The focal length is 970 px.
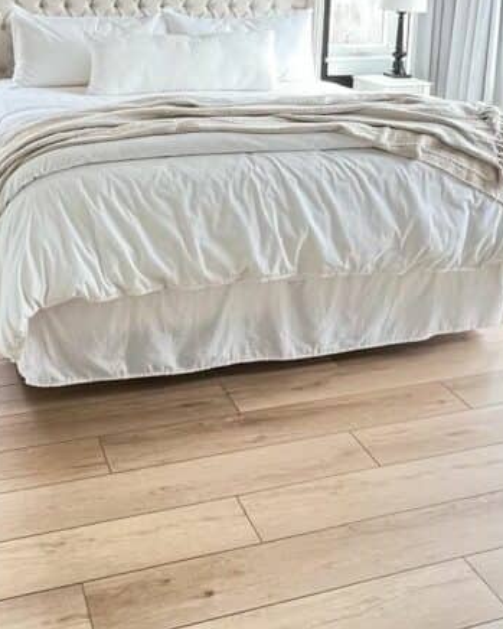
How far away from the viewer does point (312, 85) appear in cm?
521

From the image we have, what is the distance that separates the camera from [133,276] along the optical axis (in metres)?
3.02

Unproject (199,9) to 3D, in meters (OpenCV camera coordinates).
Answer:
(-0.30, -1.76, 5.55)

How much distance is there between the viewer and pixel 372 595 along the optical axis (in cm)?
230

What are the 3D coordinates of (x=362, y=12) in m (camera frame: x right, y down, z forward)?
(0.70, -1.92, 6.20)

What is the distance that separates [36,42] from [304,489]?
3.04 metres

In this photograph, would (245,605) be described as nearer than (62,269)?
Yes

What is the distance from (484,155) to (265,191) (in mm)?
889

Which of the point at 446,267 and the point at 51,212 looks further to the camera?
the point at 446,267

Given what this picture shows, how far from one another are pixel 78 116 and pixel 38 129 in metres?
0.18

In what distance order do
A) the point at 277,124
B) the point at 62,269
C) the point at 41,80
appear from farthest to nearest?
the point at 41,80
the point at 277,124
the point at 62,269

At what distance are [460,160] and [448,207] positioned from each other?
0.18 meters

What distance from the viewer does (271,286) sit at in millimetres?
3387

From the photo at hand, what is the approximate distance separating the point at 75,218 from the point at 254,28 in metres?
2.73

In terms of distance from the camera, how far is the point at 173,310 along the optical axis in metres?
3.25

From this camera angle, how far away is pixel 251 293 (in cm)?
336

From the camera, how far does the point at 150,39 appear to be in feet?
15.5

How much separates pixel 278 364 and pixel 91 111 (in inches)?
44.7

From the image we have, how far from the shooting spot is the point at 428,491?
2.78m

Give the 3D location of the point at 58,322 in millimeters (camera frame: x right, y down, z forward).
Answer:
(-619, 25, 3077)

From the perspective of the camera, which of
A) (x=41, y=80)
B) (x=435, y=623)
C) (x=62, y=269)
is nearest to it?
(x=435, y=623)

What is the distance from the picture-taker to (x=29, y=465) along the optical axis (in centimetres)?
277

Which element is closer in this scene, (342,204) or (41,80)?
(342,204)
